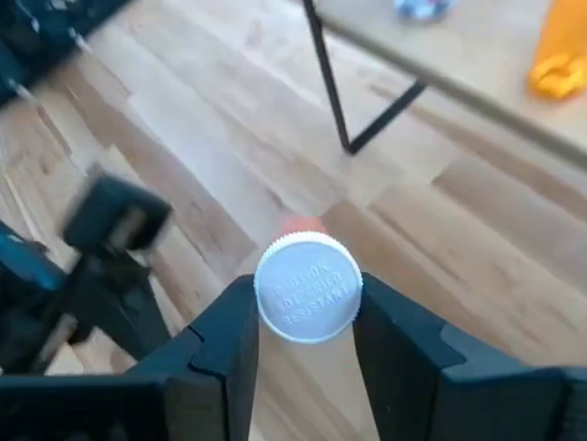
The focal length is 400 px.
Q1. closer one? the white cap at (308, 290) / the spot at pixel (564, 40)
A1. The white cap at (308, 290) is closer to the camera.

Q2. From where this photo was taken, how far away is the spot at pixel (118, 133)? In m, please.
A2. It's 0.447 m away.

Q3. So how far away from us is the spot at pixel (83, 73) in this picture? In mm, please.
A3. The depth is 516 mm.

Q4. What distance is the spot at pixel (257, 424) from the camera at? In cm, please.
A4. It's 27.8 cm away.

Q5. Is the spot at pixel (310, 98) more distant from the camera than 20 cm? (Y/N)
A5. Y

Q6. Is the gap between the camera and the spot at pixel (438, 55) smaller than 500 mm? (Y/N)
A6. Y

